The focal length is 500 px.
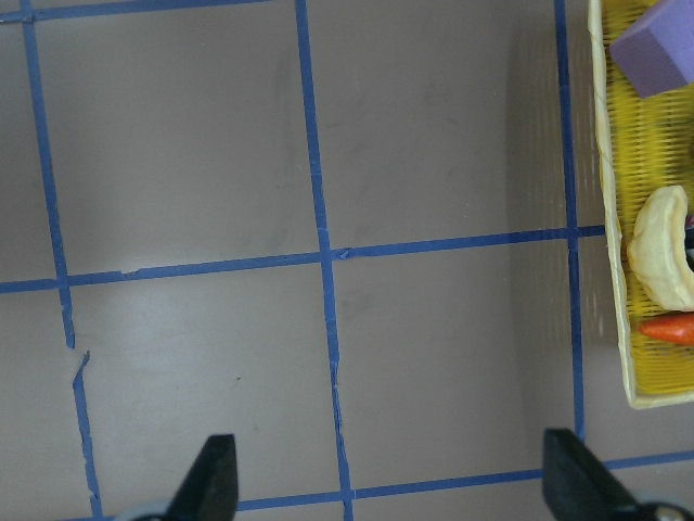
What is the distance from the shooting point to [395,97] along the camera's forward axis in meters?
0.46

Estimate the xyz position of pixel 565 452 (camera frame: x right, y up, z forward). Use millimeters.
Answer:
(57, -49, 131)

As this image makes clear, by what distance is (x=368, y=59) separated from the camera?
17.97 inches

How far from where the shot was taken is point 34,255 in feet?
1.52

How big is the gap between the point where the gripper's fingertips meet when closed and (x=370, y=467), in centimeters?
36.9

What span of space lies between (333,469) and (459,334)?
0.18m

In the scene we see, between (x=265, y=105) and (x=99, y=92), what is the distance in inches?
5.84

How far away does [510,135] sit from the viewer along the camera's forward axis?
0.47 metres

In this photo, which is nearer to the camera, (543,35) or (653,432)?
(543,35)

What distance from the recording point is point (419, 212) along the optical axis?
1.554ft

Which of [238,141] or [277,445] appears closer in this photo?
[238,141]

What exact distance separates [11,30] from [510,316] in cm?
52.5

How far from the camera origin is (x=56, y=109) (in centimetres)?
45.0

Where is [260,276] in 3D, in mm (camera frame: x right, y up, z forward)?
(-82, -13, 474)

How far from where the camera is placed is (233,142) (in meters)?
0.46

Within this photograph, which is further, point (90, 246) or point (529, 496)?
point (529, 496)

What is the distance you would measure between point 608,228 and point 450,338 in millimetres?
171

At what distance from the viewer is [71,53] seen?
445 mm

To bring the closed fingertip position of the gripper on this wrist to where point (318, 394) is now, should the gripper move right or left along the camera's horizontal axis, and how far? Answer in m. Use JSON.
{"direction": "left", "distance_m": 0.041}

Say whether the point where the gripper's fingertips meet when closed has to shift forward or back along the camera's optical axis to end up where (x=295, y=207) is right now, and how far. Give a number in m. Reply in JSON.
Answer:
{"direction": "forward", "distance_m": 0.308}

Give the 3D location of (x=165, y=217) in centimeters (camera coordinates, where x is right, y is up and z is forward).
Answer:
(-16.9, 4.1, 46.4)

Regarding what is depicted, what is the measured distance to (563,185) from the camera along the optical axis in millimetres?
478

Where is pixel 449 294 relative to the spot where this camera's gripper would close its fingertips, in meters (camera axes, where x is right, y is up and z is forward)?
(0.085, 0.027, 0.323)

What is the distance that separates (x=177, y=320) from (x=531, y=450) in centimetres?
37.3

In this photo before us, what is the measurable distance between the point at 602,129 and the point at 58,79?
0.47 meters
